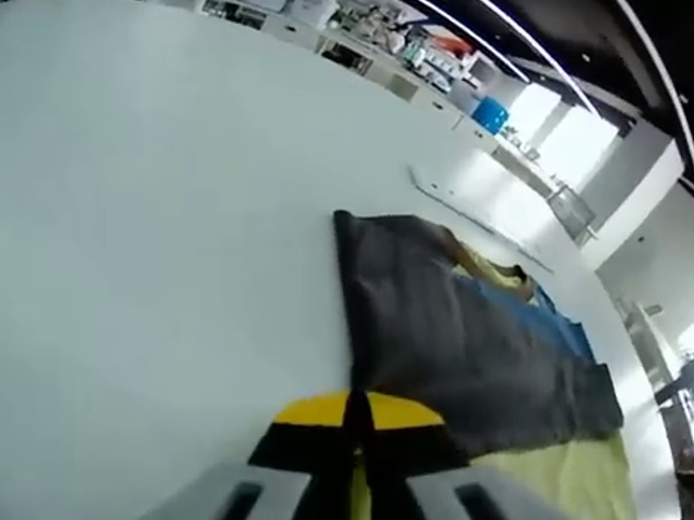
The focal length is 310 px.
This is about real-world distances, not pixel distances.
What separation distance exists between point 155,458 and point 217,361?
4.8 cm

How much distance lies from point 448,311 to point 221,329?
0.458ft

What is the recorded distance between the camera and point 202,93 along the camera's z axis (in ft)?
0.849

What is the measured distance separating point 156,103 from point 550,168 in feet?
20.089

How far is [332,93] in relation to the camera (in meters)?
0.466

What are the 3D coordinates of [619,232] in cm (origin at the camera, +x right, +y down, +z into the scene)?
(382.9, -40.7, 310.3)

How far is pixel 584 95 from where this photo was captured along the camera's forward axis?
394.7cm

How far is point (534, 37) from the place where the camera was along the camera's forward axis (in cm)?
355.3

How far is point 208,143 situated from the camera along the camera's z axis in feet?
0.676

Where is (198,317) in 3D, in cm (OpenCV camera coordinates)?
(-6.3, 2.4, 11.9)

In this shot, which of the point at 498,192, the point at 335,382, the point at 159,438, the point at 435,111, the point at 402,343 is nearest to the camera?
the point at 159,438

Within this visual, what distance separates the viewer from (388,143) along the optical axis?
1.323ft

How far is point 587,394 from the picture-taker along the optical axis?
0.213 meters

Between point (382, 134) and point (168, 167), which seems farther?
point (382, 134)

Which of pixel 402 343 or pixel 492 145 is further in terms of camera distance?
pixel 492 145

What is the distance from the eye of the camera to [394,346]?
6.00 inches

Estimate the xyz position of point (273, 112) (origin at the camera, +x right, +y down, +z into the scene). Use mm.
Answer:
(-79, -156, 298)

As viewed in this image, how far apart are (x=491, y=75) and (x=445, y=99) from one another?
3314 mm

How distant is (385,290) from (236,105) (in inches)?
9.39

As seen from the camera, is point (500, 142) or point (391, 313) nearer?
point (391, 313)

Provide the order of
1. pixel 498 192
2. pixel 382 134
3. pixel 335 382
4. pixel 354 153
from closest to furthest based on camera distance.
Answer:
pixel 335 382 < pixel 354 153 < pixel 382 134 < pixel 498 192

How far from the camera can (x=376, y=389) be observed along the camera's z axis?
132mm

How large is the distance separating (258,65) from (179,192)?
0.370 metres
